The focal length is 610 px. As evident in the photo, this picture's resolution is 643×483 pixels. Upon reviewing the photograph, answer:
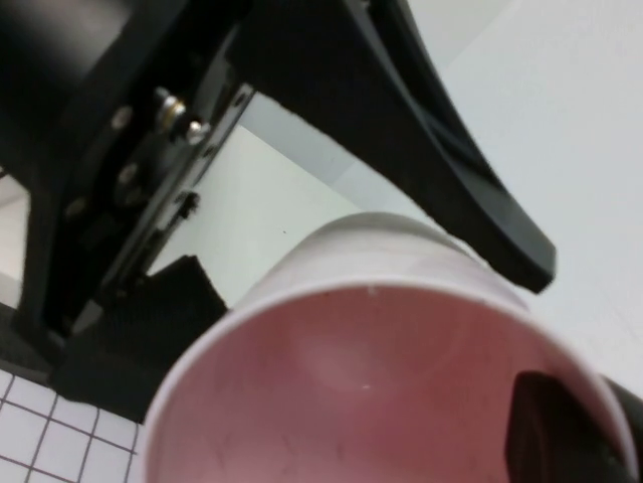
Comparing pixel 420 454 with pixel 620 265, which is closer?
pixel 420 454

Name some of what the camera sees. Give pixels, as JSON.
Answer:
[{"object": "cup", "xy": [353, 404]}]

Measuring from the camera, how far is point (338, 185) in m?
0.991

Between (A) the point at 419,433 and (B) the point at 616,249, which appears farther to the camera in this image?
(B) the point at 616,249

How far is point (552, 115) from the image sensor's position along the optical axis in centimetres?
67.9

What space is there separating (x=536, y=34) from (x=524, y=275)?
66.5cm

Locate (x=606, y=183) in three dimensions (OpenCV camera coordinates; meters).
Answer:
(0.299, -0.067, 0.626)

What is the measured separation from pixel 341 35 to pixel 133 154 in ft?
0.146

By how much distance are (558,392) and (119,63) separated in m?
0.091

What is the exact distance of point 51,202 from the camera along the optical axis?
0.353 feet

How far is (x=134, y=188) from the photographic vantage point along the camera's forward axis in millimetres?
124

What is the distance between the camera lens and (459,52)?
0.752 meters

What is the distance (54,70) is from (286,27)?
0.130 ft

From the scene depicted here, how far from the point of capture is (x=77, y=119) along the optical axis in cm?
10.1

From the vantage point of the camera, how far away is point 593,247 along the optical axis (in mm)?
622

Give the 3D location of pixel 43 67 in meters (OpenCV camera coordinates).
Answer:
(-0.045, -0.030, 0.102)

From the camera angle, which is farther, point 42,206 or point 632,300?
point 632,300

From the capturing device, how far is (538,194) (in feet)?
2.216
